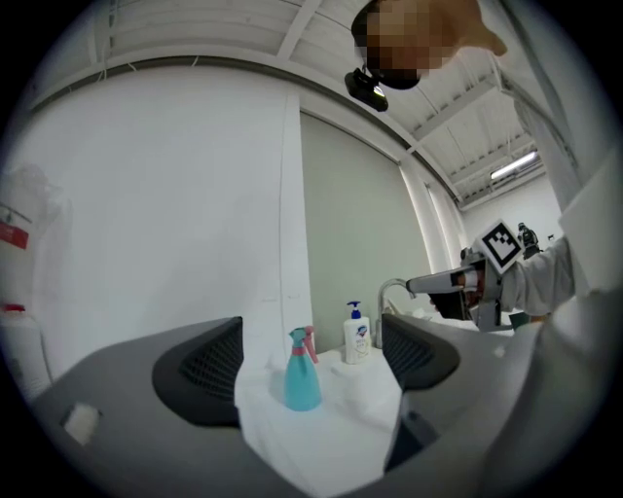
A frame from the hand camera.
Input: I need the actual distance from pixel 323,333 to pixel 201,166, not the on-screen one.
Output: Around 80.5 centimetres, point to point.
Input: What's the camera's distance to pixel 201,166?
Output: Estimated at 40.1 centimetres.
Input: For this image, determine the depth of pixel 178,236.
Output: It's roughly 32.2 centimetres from the lens.
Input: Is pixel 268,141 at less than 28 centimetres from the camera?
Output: no
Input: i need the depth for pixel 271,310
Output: The camera is 39.5 centimetres from pixel 271,310.
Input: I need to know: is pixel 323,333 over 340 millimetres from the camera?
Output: yes
